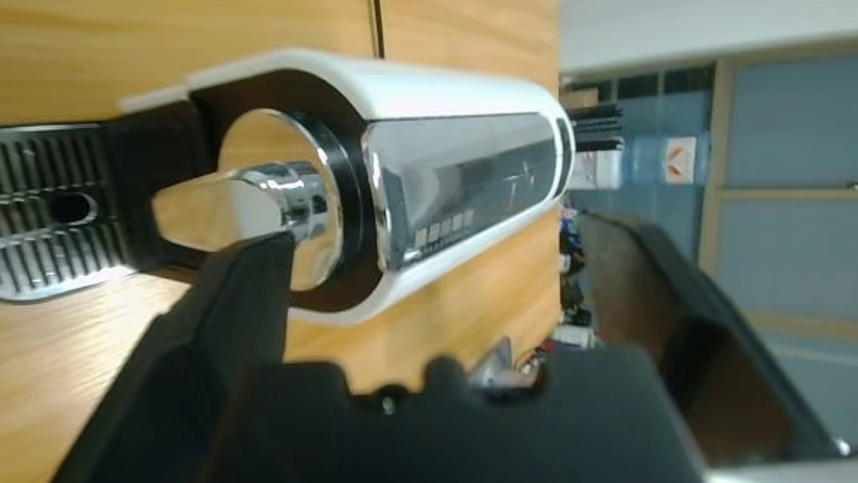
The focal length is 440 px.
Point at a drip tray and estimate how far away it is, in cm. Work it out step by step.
Pixel: (32, 228)
Endpoints: (8, 129), (47, 297)
Span in the image = √((47 - 8)² + (297 - 129)²) = 172 px
Physical span ≈ 8.1 cm
Distance = focal length · physical span / span in the image = 440 · 8.1 / 172 = 20.7 cm
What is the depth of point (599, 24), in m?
2.455
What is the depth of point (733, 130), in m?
2.709
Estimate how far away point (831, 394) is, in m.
2.818
